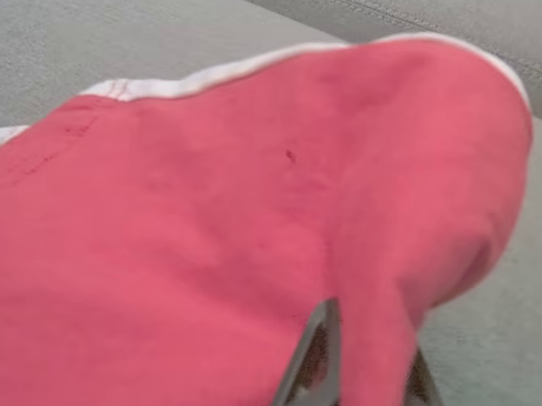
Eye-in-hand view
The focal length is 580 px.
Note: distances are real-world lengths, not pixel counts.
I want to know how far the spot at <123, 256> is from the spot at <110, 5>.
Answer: Approximately 9.9in
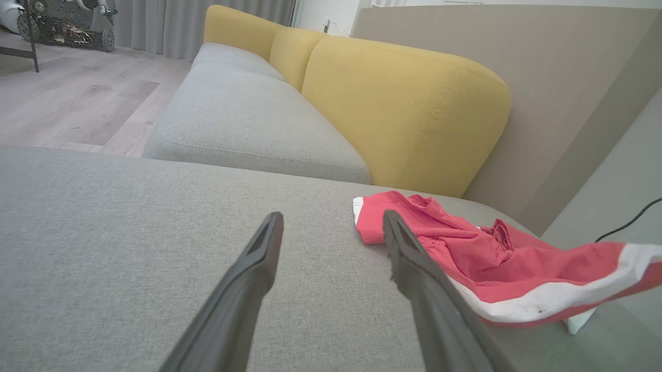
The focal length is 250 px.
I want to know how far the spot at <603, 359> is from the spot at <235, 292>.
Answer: Approximately 18.3in
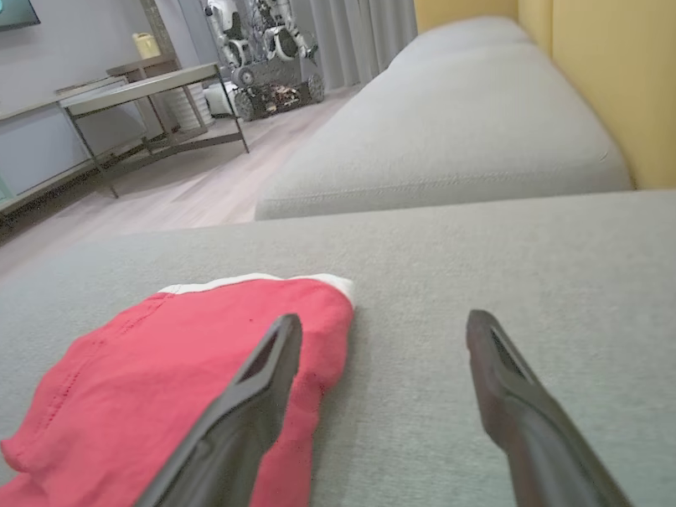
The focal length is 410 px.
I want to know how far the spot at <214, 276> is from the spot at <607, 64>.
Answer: Approximately 27.8in
